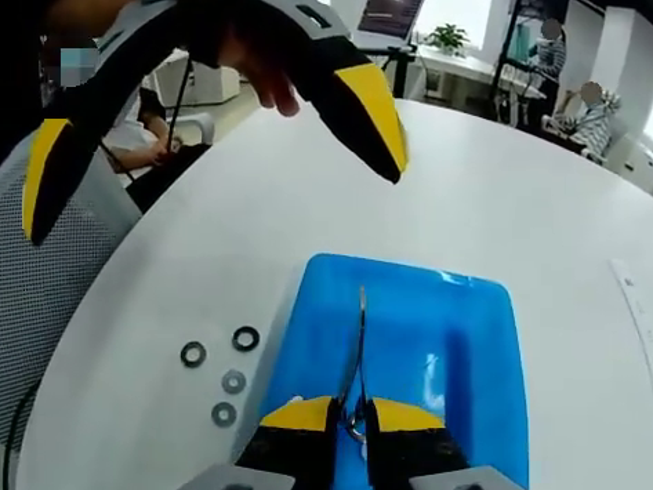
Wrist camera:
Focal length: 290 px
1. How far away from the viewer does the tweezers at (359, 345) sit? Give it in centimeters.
17.5 centimeters
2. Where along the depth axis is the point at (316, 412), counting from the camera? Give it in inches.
3.6 inches
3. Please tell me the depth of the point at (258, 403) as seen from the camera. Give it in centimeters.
15.3 centimeters
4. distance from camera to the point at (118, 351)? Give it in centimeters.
16.8 centimeters
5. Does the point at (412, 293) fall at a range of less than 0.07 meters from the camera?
Nope
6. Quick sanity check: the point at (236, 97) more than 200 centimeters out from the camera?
Yep
